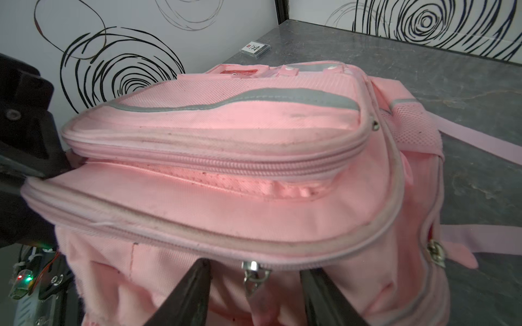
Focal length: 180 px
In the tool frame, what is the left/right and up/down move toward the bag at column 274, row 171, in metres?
right by 0.010 metres and up by 0.048 metres
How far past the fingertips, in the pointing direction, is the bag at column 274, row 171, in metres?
about 0.008 metres
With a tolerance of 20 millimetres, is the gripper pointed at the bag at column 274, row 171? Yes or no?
no
